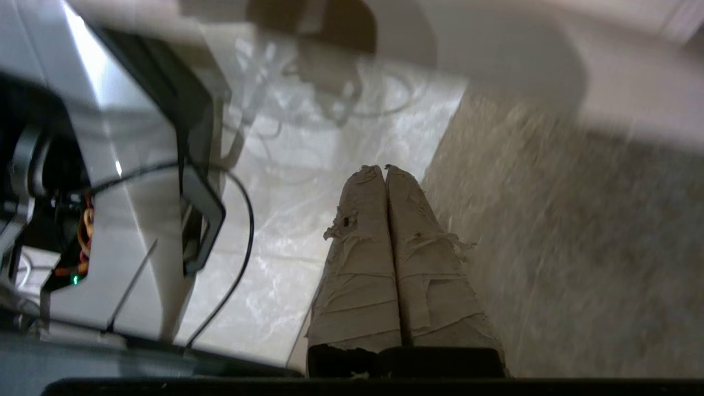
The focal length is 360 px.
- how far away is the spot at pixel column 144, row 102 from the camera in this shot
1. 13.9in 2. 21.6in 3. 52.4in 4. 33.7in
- 1. 13.9in
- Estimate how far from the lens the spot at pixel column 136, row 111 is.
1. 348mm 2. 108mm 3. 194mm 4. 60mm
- 1. 348mm
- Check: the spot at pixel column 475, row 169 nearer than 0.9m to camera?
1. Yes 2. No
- 1. Yes
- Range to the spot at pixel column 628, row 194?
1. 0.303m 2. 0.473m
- 1. 0.303m
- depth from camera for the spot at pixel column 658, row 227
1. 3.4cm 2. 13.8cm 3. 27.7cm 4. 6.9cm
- 3. 27.7cm
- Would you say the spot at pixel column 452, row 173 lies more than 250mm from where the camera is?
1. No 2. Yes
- 2. Yes
